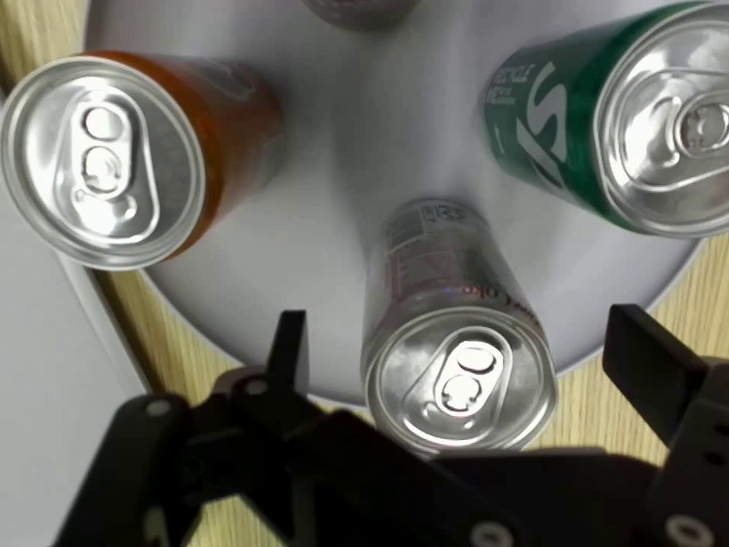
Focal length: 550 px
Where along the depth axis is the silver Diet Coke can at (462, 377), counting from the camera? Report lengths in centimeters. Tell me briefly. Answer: It's roughly 15.7 cm from the lens.
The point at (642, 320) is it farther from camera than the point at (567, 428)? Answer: no
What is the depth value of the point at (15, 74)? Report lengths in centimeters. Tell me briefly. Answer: 23.3 cm, roughly.
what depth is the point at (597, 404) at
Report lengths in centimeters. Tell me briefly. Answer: Its depth is about 28.2 cm.
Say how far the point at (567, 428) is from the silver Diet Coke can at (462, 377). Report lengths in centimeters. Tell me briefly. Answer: 15.9 cm
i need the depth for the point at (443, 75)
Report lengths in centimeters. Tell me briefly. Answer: I'd estimate 22.7 cm.
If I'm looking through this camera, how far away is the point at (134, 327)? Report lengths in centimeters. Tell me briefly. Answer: It's roughly 27.2 cm from the lens.
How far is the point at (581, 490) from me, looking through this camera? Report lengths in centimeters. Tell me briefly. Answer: It's 8.6 cm away.
